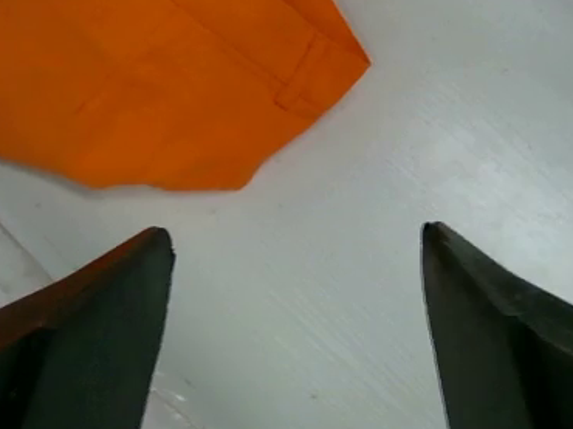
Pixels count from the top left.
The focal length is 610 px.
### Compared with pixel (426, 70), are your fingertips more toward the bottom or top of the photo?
Bottom

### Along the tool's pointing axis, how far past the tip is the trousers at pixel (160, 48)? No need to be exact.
22 centimetres

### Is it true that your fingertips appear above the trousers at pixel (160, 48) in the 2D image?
No

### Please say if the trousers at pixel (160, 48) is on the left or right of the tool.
Left

